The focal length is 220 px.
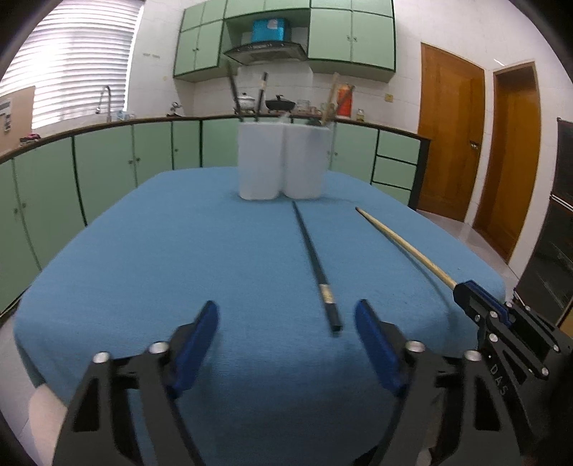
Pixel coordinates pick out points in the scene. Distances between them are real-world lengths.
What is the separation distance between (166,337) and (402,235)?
0.291 m

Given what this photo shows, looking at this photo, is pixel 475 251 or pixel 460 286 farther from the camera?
pixel 475 251

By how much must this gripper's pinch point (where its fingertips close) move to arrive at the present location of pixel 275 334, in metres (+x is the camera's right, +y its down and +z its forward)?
(-0.007, 0.021, -0.003)

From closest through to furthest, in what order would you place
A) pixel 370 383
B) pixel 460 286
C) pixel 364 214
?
pixel 370 383 < pixel 460 286 < pixel 364 214

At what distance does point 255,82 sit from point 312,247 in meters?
2.593

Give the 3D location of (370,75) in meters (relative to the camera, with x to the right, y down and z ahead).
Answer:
(0.822, -1.646, 1.559)

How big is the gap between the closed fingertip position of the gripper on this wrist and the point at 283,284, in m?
0.040

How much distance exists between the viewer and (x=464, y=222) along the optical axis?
2.063 meters

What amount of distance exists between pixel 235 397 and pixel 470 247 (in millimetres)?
2163

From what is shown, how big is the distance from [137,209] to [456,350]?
423 mm

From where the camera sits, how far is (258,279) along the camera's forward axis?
173 millimetres

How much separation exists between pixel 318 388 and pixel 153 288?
13.8cm

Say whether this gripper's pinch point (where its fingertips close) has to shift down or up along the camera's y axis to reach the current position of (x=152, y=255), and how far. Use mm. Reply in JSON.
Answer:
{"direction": "up", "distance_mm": 24}

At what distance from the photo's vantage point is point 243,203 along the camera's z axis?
32.6 cm

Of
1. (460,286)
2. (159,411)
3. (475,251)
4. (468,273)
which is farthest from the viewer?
(475,251)

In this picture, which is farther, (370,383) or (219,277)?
(219,277)

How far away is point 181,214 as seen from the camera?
0.908ft

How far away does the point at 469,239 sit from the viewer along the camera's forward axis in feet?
5.320

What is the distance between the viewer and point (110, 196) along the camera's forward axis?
3.592 feet

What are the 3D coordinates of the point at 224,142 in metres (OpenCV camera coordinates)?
(-0.604, -0.981, 1.903)

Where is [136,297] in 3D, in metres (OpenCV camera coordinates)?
(-0.114, 0.041, 0.136)

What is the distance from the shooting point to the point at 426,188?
2073 millimetres

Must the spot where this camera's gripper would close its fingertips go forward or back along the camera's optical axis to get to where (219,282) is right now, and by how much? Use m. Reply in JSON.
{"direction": "forward", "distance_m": 0.035}

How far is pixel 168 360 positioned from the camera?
6.1cm

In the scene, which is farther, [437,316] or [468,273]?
[468,273]

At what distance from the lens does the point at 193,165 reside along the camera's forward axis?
1.956 m

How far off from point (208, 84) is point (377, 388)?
3078mm
